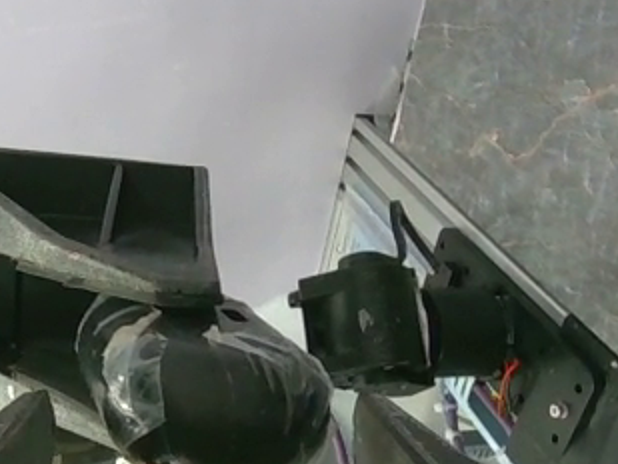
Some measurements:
How much farther than the spot at pixel (609,211) is the spot at pixel (387,223) from the camera?
=> 253 mm.
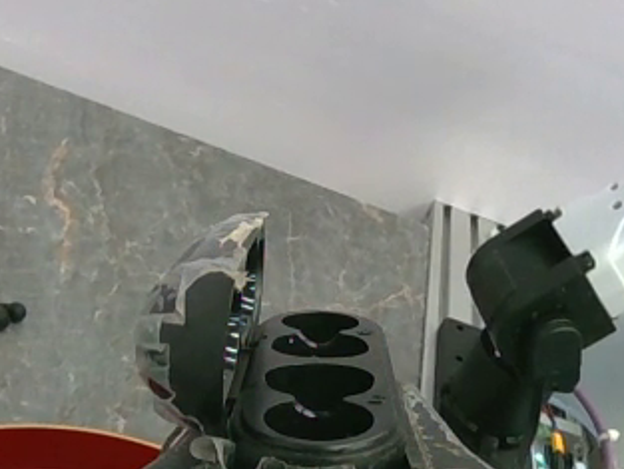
How much farther than the spot at pixel (232,348) is the spot at pixel (499,464) from the camera?
=> 402 mm.
